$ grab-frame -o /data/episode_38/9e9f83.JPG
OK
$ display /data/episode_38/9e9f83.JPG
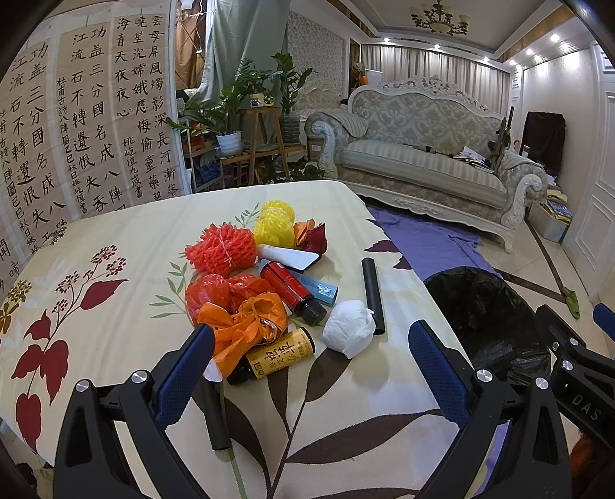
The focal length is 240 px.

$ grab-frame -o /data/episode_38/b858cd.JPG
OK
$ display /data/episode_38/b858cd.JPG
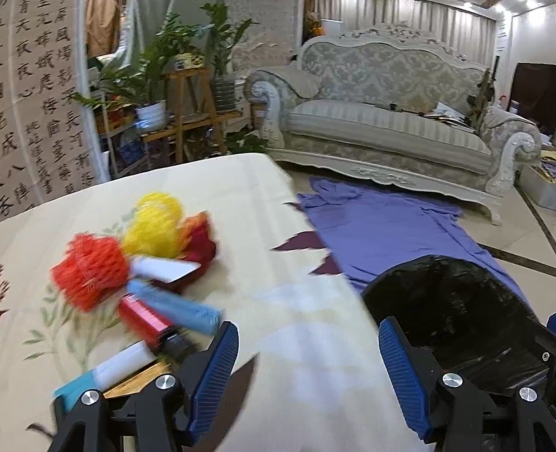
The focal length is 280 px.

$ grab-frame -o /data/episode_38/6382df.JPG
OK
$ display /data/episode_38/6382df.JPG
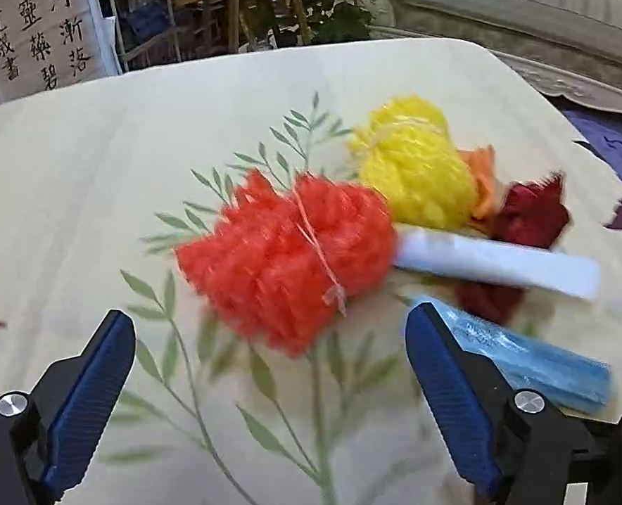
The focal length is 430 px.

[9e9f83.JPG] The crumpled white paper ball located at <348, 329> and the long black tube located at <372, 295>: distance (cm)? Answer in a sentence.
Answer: I get 7 cm.
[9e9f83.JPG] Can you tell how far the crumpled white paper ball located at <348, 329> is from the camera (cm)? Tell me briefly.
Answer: About 17 cm.
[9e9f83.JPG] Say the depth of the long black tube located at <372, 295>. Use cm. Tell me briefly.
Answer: About 22 cm.
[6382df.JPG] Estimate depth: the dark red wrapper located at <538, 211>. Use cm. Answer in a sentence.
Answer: The depth is 17 cm.
